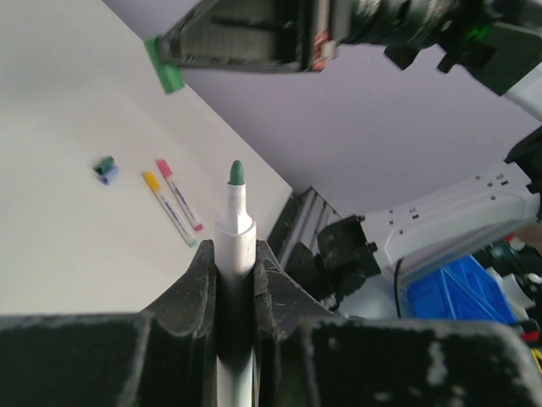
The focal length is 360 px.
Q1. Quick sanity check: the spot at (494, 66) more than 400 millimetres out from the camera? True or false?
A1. False.

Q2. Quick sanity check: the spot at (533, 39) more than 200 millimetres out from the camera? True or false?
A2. True.

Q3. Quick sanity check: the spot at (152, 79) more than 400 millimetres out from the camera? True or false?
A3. True.

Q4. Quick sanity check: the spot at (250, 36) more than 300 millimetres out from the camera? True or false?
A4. False.

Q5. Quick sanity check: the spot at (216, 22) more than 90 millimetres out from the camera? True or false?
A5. True.

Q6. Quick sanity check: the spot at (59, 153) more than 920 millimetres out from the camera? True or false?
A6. False.

